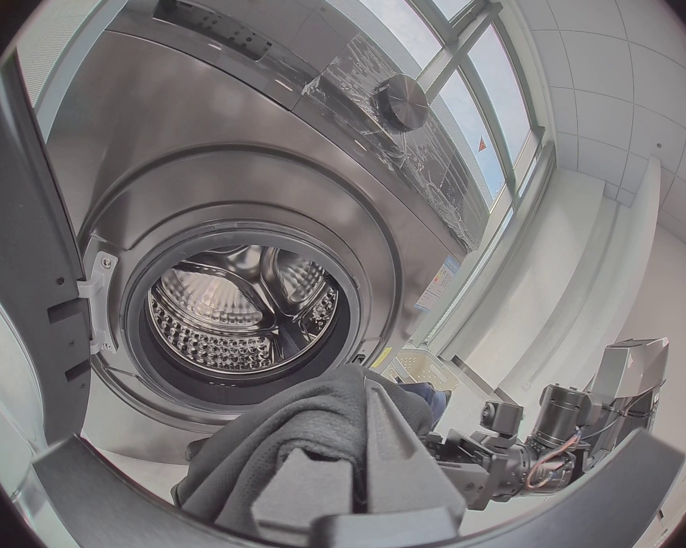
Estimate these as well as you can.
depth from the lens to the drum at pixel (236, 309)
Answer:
It's about 52.6cm away.
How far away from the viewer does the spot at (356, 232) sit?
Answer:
I'd estimate 24.1cm.
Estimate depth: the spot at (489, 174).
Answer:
Looks like 144.4cm.
